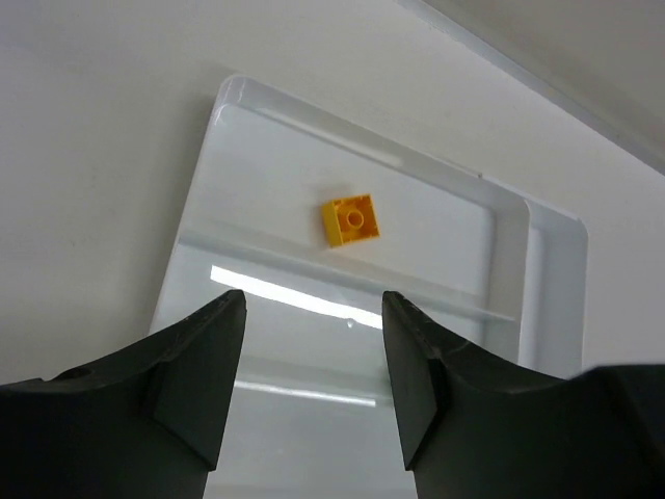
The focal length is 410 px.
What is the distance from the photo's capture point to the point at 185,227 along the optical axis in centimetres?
25.2

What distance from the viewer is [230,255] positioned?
26.2 centimetres

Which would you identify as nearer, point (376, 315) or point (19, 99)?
point (19, 99)

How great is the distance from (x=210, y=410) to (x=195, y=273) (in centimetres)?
15.8

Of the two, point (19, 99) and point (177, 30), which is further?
point (177, 30)

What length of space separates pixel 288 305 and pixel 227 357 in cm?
15.2

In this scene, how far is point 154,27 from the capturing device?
0.858ft

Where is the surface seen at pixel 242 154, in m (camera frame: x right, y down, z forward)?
(-0.062, -0.068, 0.274)

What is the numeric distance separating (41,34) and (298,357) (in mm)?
248

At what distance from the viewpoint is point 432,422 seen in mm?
80

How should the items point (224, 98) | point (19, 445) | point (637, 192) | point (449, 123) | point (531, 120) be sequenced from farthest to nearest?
point (637, 192) > point (531, 120) > point (449, 123) > point (224, 98) > point (19, 445)

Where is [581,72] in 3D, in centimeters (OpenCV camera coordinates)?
(26.4, -19.6, 43.0)

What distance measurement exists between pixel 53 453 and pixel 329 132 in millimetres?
269

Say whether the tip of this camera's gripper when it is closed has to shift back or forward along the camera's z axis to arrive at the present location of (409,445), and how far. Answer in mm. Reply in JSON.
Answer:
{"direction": "back", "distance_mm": 47}

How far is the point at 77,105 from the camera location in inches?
9.33

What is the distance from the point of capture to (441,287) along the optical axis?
331 millimetres

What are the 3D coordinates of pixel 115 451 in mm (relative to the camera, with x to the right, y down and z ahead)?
(-33, 30, 61)

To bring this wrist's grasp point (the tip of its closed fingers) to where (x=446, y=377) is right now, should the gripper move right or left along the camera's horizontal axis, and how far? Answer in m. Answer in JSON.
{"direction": "right", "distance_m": 0.026}

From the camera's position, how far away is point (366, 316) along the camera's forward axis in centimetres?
29.9

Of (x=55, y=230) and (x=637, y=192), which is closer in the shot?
(x=55, y=230)

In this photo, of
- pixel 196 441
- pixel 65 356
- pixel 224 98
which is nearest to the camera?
pixel 196 441

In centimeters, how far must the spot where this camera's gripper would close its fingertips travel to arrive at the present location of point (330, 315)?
14.1

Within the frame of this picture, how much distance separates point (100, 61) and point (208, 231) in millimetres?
121

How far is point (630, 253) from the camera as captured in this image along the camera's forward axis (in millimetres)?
464

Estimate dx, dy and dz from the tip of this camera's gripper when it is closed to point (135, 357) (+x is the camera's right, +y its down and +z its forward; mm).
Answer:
(-36, 5, -64)

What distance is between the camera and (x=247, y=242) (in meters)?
0.27

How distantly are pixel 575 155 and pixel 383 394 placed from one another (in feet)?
1.12
